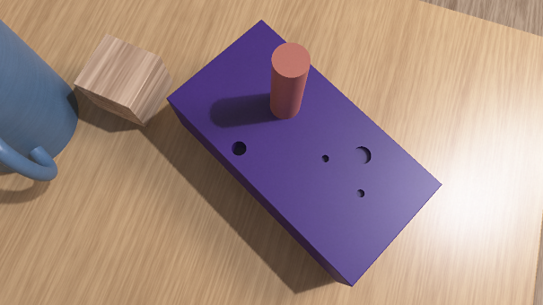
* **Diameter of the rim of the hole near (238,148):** 1.0 cm
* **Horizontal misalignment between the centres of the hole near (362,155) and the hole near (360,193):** 2.6 cm
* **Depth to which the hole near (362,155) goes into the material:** 0.4 cm
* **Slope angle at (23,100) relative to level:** 89°
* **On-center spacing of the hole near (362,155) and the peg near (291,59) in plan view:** 6.3 cm
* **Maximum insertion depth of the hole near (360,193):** 0.3 cm
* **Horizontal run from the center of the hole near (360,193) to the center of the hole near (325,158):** 3.2 cm
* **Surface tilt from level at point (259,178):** 0°
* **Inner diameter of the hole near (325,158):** 0.5 cm
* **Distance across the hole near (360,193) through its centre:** 0.5 cm
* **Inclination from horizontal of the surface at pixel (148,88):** 90°
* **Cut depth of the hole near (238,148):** 1.5 cm
